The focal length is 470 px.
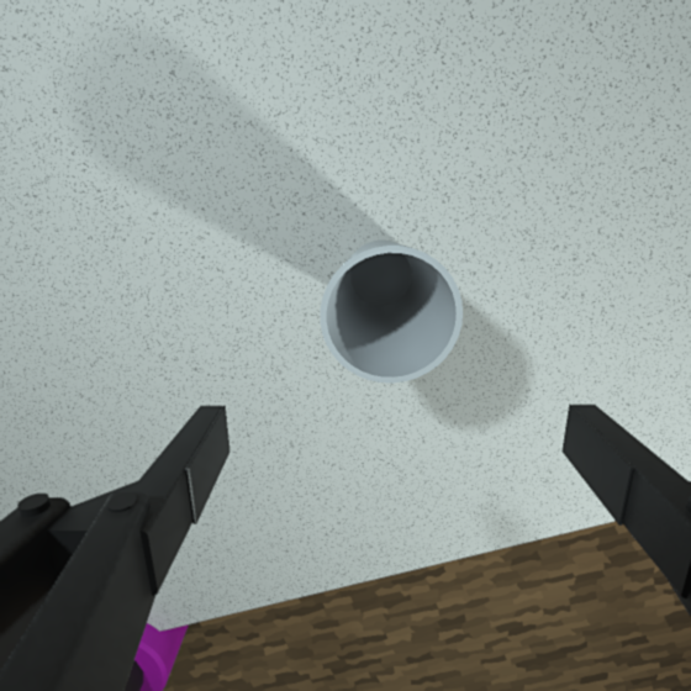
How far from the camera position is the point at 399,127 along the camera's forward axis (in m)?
0.284

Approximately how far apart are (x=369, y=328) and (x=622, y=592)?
1437 mm

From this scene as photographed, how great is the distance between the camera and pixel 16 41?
0.898 ft

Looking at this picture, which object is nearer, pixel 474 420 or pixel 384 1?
pixel 384 1

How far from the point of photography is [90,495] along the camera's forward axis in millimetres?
378

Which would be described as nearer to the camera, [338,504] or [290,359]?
[290,359]

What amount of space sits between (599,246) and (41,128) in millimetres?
354

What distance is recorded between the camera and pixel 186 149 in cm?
29.1

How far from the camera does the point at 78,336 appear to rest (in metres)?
0.333

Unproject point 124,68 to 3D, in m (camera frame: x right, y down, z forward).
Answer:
(-0.129, -0.162, 0.277)

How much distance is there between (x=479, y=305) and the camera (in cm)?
31.8

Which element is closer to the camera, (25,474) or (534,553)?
(25,474)

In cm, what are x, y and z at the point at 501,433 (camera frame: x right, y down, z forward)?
(11.5, 6.5, 35.0)

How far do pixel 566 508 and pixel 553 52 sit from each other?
1.035ft

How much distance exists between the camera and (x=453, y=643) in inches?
54.16

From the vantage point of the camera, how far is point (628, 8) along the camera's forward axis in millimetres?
261

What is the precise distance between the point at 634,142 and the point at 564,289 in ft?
0.307

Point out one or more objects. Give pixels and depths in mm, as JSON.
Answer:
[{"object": "cup", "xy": [390, 312], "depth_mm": 302}]
